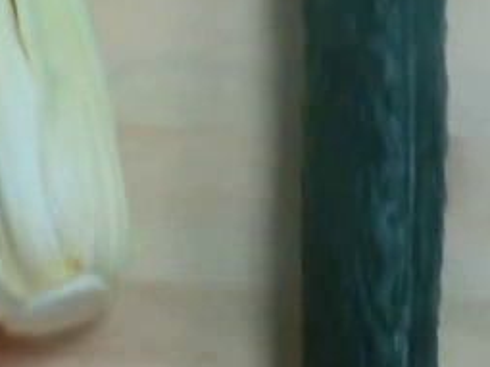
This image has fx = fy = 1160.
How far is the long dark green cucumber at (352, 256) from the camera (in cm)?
28.8
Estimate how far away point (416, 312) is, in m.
0.286
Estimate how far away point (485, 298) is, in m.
0.322
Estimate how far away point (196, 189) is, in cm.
33.9
